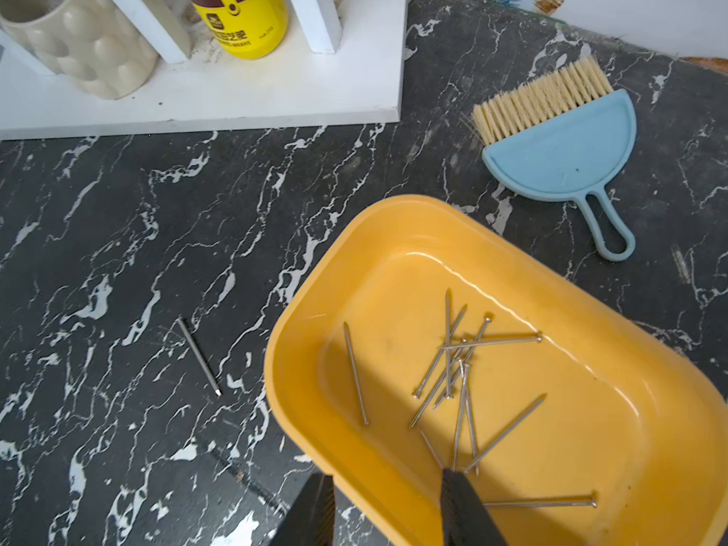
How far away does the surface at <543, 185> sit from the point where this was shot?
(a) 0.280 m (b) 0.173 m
a

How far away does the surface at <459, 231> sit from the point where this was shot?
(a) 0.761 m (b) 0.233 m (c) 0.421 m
b

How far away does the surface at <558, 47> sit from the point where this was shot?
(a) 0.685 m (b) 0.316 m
b

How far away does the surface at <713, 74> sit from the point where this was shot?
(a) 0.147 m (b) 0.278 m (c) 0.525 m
b

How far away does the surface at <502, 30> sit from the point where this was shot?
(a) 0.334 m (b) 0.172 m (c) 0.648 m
a

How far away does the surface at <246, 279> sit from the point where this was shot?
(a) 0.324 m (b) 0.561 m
a

